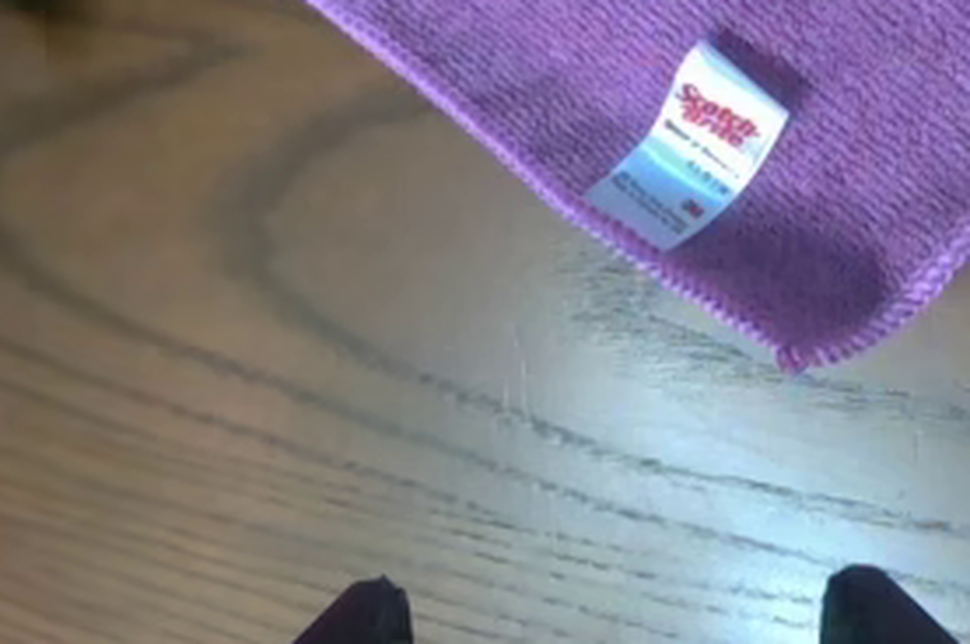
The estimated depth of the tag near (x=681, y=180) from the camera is 8 in.
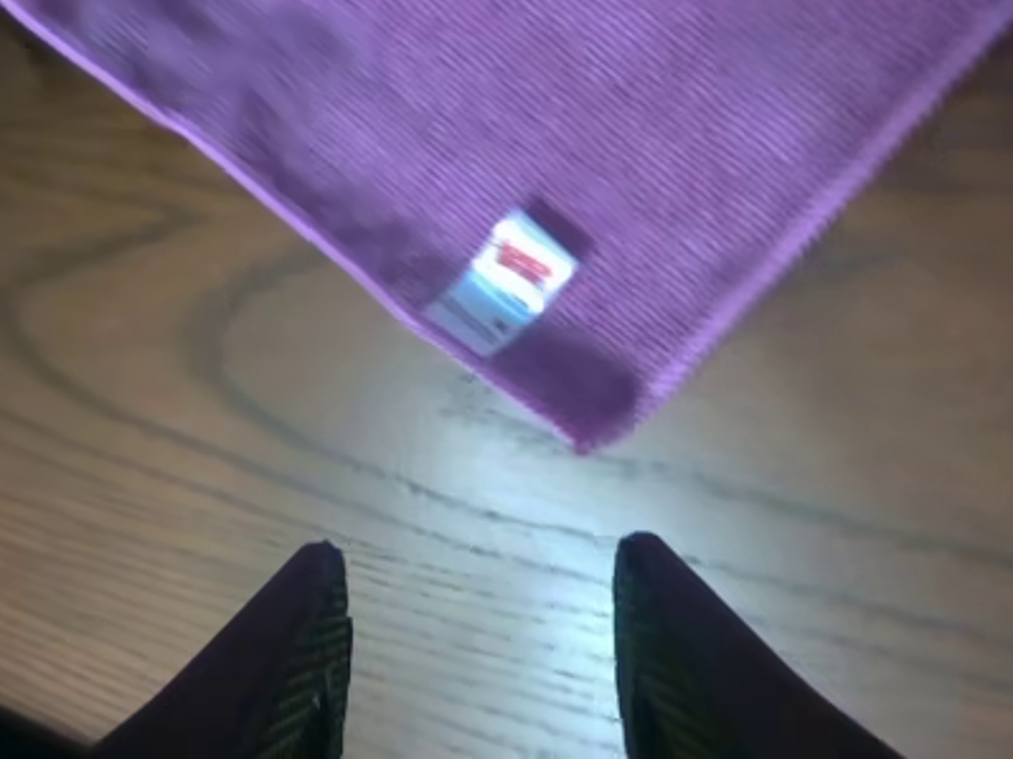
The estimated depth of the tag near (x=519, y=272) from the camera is 8 in.
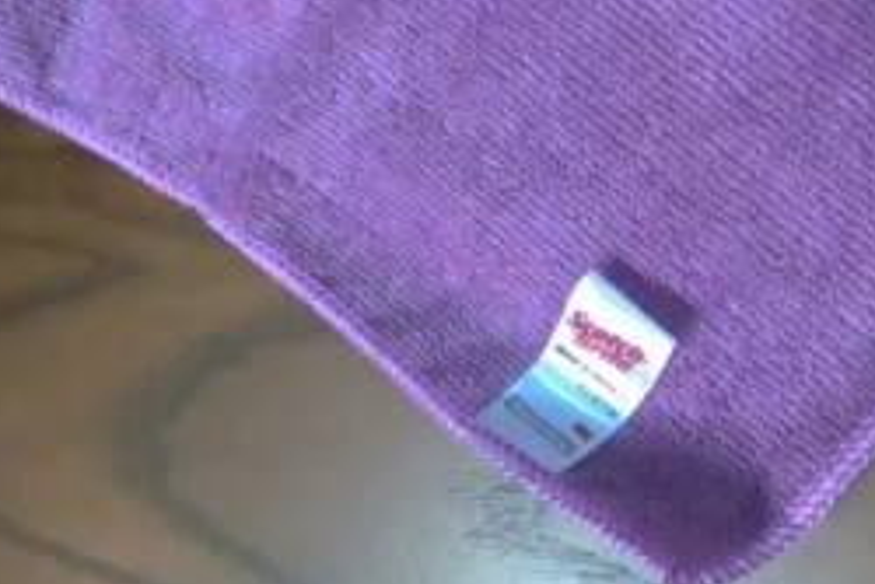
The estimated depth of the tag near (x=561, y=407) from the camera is 8 in.
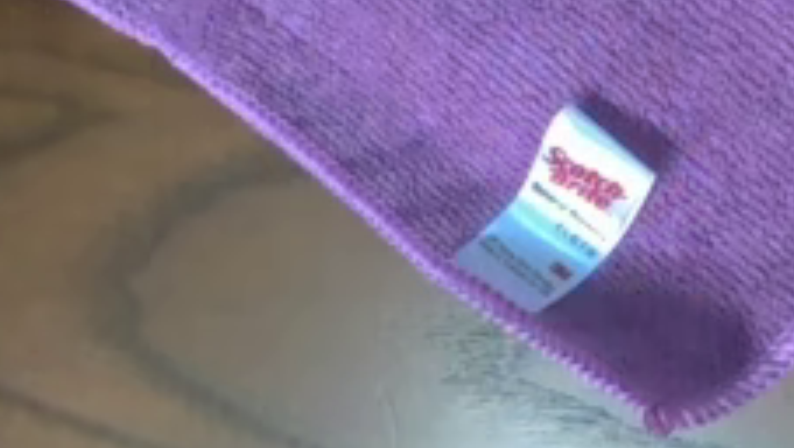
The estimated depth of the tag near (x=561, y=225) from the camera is 8 in.
